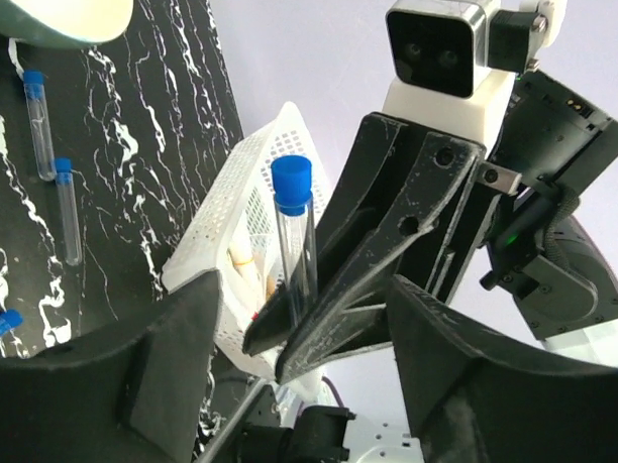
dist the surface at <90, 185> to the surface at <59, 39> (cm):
12.5
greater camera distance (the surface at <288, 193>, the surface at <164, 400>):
surface at <288, 193>
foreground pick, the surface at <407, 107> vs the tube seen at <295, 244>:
tube seen at <295, 244>
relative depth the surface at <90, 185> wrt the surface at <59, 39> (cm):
8.0
